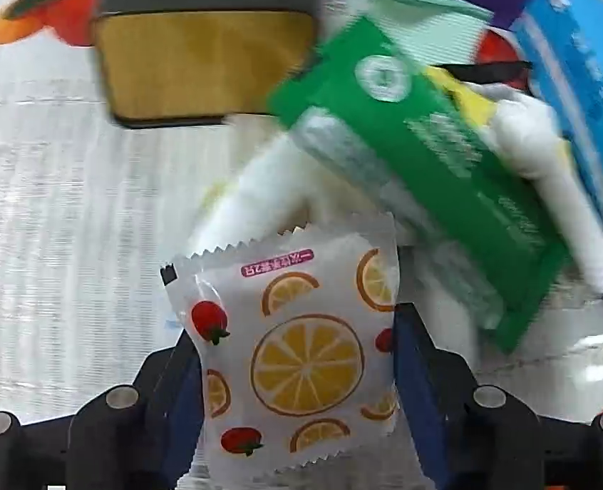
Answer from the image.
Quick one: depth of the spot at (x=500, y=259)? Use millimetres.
145 millimetres
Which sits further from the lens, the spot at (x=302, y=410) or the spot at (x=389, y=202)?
the spot at (x=389, y=202)
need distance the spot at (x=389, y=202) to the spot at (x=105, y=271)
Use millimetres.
100 millimetres
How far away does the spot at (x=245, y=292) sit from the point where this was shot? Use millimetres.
105 millimetres
